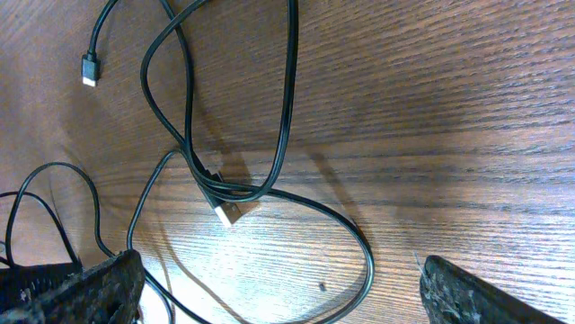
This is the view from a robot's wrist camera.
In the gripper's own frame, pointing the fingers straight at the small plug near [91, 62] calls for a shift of 13.4 centimeters left and 5.0 centimeters up.
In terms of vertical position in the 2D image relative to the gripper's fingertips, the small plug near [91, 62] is further up.
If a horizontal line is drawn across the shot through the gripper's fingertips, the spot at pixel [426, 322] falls below it.
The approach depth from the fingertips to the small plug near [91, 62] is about 13.6 centimeters.
